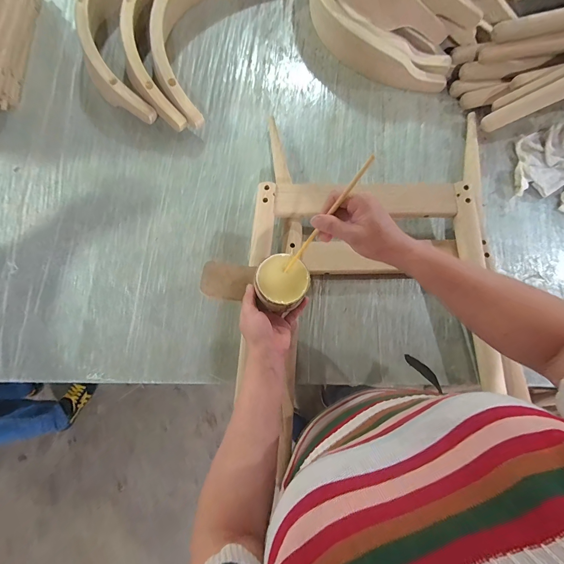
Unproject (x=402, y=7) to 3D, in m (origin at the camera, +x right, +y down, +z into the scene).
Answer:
(0.235, -0.536, 0.592)

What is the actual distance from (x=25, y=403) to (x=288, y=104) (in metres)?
1.236

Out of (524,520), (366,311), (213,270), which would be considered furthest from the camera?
(366,311)

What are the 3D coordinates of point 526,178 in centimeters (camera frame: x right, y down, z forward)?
(49.1, -20.8, 60.9)

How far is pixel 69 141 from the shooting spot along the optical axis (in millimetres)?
655

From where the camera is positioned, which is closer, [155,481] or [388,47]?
[388,47]

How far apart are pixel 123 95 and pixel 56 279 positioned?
399 millimetres

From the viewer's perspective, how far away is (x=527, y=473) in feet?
0.656

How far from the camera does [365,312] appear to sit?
0.565m

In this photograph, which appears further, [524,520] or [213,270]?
[213,270]

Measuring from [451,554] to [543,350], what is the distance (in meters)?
0.247

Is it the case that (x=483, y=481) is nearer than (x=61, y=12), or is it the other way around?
(x=483, y=481)

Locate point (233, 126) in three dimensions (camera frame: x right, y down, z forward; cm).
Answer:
(-10.7, -34.3, 66.6)

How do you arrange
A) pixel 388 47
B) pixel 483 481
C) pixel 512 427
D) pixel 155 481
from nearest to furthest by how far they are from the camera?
pixel 483 481 < pixel 512 427 < pixel 388 47 < pixel 155 481

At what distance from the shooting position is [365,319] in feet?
1.843

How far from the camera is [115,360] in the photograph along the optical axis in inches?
21.37

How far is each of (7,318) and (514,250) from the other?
0.970 meters

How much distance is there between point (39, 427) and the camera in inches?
41.07

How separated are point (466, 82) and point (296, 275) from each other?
609mm

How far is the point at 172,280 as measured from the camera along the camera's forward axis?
0.578 metres

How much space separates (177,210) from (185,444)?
41.38 inches

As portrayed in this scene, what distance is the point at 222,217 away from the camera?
0.613 metres

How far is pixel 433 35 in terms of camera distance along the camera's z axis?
62.1cm
